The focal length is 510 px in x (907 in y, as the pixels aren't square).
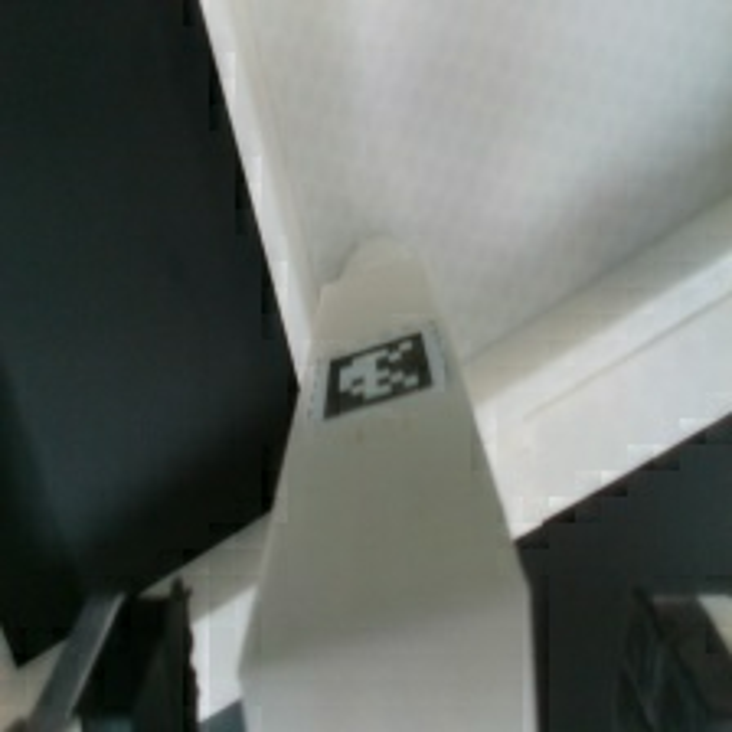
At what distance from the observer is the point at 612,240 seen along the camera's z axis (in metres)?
0.18

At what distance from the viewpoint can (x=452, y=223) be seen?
0.583 feet

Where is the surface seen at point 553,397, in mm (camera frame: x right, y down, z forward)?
(56, 6, 159)

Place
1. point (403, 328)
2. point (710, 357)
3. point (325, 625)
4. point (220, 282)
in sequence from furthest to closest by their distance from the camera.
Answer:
1. point (220, 282)
2. point (710, 357)
3. point (403, 328)
4. point (325, 625)

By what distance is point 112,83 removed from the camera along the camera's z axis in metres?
0.17

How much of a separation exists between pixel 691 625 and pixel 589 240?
11.5cm

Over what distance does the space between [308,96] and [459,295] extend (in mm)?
64

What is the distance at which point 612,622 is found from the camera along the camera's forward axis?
0.668ft

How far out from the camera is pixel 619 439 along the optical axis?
6.35 inches

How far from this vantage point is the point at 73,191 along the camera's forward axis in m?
0.18

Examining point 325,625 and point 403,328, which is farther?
point 403,328

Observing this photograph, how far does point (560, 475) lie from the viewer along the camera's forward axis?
16.3cm

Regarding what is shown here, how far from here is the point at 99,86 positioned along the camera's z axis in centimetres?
17.0

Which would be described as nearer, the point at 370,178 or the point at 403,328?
the point at 403,328

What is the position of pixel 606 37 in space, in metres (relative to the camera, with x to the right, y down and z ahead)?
(0.076, -0.059, 0.167)

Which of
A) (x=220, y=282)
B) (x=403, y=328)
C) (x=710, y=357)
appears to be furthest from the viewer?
(x=220, y=282)

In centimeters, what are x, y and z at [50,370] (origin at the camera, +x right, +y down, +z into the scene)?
(-11.5, 0.2, 18.6)

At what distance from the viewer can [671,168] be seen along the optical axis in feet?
0.57

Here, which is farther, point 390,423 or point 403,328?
point 403,328

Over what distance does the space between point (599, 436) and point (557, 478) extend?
15 millimetres

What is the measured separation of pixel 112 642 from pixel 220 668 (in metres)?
0.10

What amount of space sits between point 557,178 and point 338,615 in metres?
0.14

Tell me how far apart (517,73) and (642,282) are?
0.06 m
